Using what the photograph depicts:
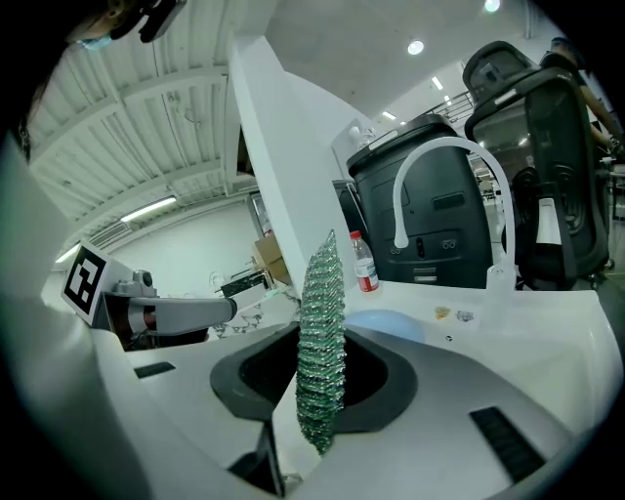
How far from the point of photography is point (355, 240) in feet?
1.413

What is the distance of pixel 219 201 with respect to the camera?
3210 millimetres

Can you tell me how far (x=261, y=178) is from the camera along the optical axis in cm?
60.0

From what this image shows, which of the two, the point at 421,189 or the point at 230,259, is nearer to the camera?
the point at 421,189

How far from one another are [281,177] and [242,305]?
0.958 m

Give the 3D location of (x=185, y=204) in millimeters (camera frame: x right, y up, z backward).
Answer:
(-3290, 1186, -2923)

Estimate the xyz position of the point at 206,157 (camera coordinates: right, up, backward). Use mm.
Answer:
(-1882, 1628, -1957)

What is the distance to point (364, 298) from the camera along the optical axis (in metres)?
0.470

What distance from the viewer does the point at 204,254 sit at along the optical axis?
3.153m

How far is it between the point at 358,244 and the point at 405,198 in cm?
32.4

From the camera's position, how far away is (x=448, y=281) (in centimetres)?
47.6

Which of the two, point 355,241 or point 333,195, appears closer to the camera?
point 355,241

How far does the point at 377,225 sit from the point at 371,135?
428 mm

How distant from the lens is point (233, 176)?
2518mm

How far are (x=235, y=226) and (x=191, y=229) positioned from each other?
1137 millimetres

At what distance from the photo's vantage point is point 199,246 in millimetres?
3101

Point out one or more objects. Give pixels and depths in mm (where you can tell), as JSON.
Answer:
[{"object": "scrubber", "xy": [322, 352]}, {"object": "plate", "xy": [387, 322], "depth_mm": 338}]

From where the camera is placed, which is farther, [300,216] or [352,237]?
[300,216]
